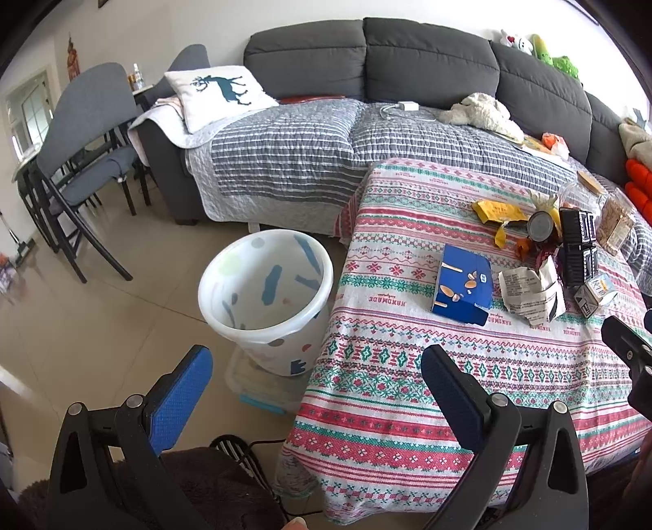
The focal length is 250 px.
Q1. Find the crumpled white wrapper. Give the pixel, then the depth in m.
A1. [530, 292], 0.220 m

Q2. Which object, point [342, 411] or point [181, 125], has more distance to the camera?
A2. Point [181, 125]

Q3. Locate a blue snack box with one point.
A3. [463, 283]

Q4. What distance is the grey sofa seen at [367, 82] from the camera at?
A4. 0.763 m

